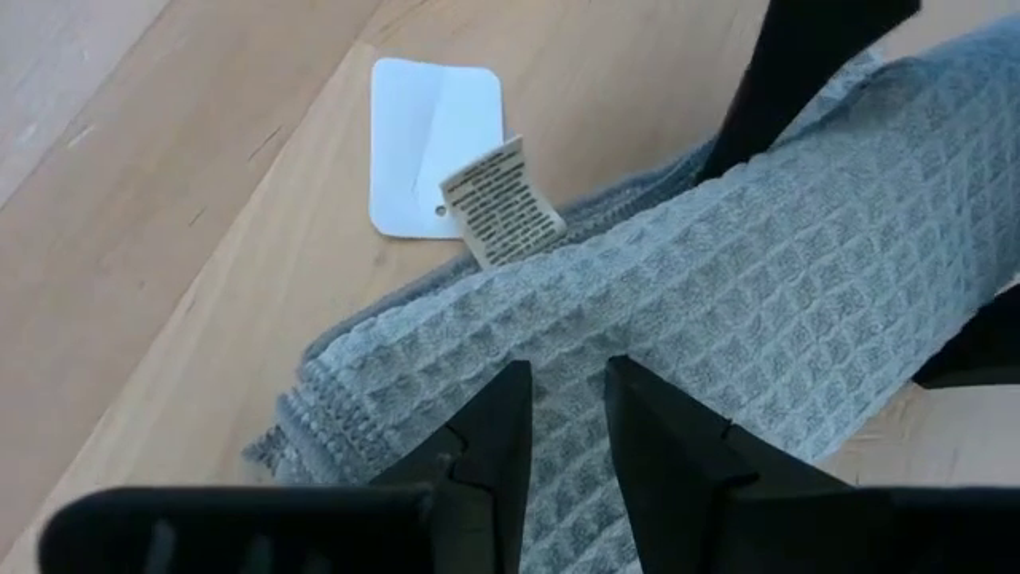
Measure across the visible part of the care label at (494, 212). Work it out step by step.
Physical size ~ 2.4 cm
Edges: (460, 230), (538, 190)
Size in the image = sqrt((538 - 460)**2 + (230 - 190)**2) = 88 px
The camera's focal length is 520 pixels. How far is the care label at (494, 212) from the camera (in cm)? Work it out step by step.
Depth = focal length * physical size / size in the image = 520 * 2.4 / 88 = 14.2 cm
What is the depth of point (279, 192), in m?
0.13
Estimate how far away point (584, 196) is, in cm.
14.2
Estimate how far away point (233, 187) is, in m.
0.13
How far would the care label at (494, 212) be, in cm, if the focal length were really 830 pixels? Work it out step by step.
Depth = focal length * physical size / size in the image = 830 * 2.4 / 88 = 22.6 cm
